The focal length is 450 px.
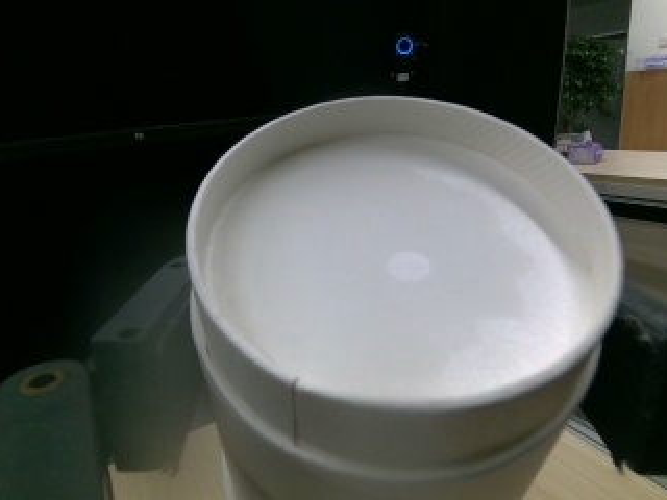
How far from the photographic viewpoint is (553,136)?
1299 millimetres

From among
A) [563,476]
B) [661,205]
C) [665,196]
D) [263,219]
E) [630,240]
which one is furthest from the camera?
[630,240]

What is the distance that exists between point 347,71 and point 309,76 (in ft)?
0.449

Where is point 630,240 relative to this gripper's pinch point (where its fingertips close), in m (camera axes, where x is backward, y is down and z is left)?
(-1.398, -0.038, -0.992)

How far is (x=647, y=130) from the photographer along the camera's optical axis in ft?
13.034

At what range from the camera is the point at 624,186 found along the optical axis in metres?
1.430

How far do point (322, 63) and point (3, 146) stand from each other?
2.943ft

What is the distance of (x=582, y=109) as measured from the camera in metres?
4.146

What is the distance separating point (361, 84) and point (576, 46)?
11.622 feet

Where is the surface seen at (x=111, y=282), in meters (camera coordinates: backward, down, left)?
(-1.268, 0.090, 0.621)

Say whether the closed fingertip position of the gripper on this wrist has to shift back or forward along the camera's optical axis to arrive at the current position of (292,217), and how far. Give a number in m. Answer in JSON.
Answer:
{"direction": "back", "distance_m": 0.028}

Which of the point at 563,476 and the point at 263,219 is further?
the point at 563,476

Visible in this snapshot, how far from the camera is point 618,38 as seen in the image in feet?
13.571

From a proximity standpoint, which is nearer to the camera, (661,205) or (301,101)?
(661,205)

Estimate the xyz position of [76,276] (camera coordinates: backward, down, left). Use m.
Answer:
(-1.222, 0.070, 0.695)

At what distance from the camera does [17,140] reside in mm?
1103

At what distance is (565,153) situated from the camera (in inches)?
72.61

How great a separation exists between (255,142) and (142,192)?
50.09 inches

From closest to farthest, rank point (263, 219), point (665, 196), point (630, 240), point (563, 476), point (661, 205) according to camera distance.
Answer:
point (263, 219)
point (563, 476)
point (661, 205)
point (665, 196)
point (630, 240)

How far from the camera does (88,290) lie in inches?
49.16

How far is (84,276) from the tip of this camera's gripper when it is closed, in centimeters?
131.6

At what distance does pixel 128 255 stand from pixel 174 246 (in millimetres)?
124

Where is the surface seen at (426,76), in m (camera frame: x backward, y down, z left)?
(-1.518, -0.586, -0.312)

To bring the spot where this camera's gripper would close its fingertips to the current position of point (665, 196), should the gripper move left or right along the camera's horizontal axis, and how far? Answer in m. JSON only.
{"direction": "right", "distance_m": 0.965}

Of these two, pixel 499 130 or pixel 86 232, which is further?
pixel 86 232

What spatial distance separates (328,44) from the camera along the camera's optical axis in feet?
4.662

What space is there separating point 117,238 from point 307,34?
2.698 ft
